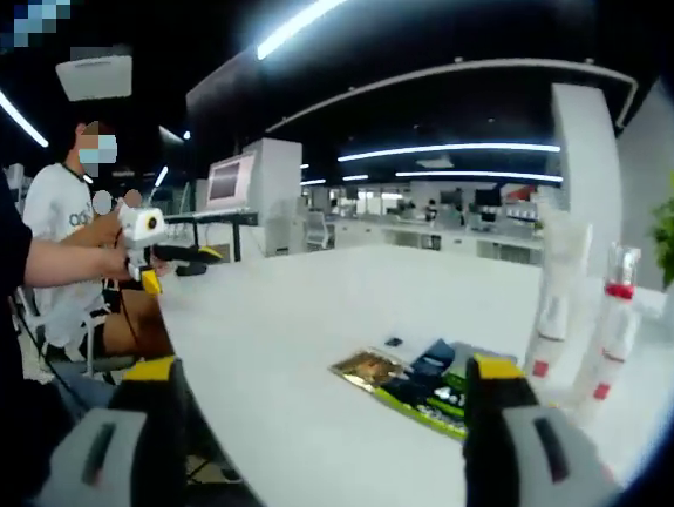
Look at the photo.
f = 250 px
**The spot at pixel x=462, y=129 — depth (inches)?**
Around 138.4 in.

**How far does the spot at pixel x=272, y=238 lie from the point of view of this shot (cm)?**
The camera is 483.2 cm from the spot at pixel x=272, y=238.

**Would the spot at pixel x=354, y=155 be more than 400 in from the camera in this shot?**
Nope

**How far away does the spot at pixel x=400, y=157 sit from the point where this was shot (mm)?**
5057 mm or so.

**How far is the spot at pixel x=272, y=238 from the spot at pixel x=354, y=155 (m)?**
Approximately 2.551 m.

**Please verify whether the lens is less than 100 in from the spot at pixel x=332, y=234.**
Nope

